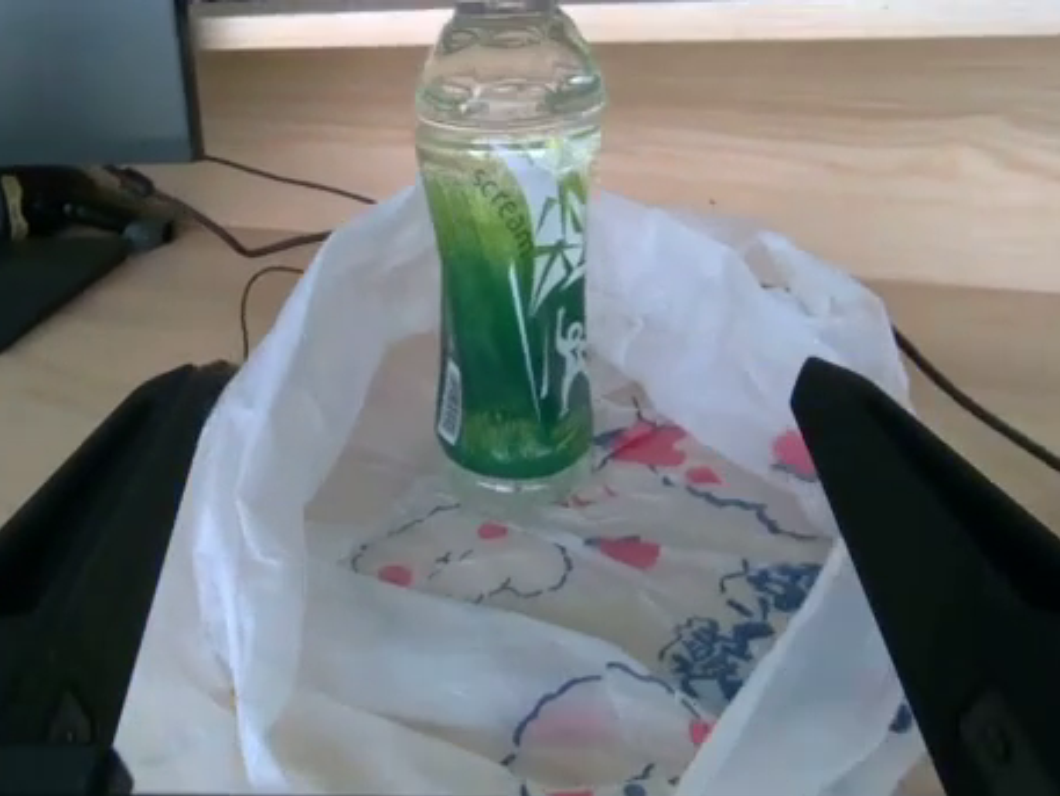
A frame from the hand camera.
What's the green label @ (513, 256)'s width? 5.2 cm
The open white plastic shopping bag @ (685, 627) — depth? 26.8 cm
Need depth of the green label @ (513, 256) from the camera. 26.3 cm
